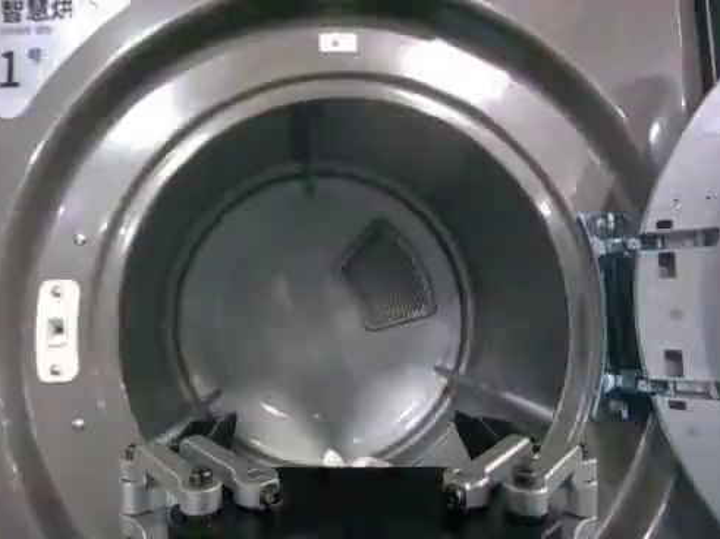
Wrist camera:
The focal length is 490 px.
### Estimate depth: point 338,283. Roughly is fine.
20 centimetres

### I need the actual distance from point 362,198 to point 338,283, not the on-screen one. Roughly is fine.
4 centimetres

### What distance separates point 362,198 from the camera? Roughly is fine.
20 centimetres

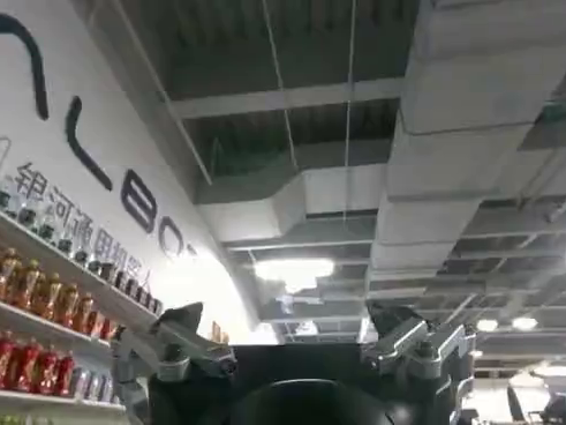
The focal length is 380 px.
### Estimate depth: point 242,333. Roughly is fine.
501 centimetres

### I need the actual distance from point 242,333 to point 50,374, not the on-screen one. Roughly is fine.
383 centimetres

### What distance separates point 50,374 from the camera? Roughly is fine.
133 centimetres

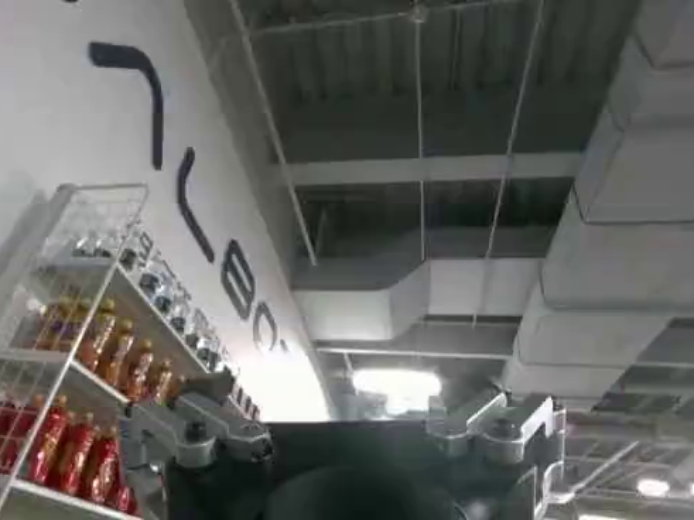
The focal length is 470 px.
### Estimate depth: point 102,445. Roughly is fine.
85 centimetres

### I need the actual distance from point 151,327 to point 102,445, not the on-screen one. Roughly is fine.
37 centimetres

### What distance separates point 151,327 from the camera? Roughly is fine.
117 centimetres

